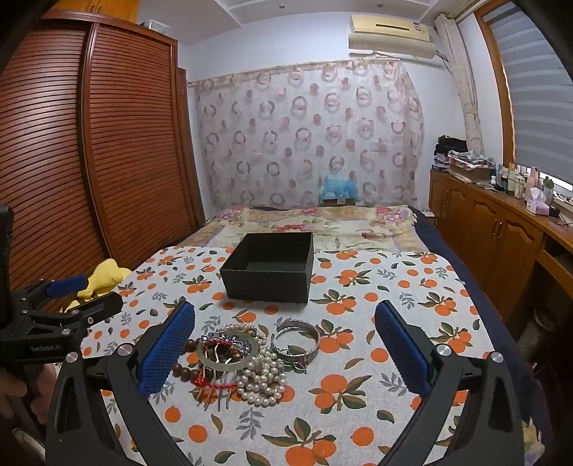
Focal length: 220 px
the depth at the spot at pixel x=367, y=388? Approximately 18.0 centimetres.
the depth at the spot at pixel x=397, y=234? Approximately 110.2 centimetres.
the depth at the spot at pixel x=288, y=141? Approximately 200.9 centimetres.
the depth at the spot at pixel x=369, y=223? Approximately 128.3 centimetres.
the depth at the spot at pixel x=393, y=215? Approximately 131.2 centimetres.
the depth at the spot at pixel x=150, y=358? Approximately 6.4 centimetres.
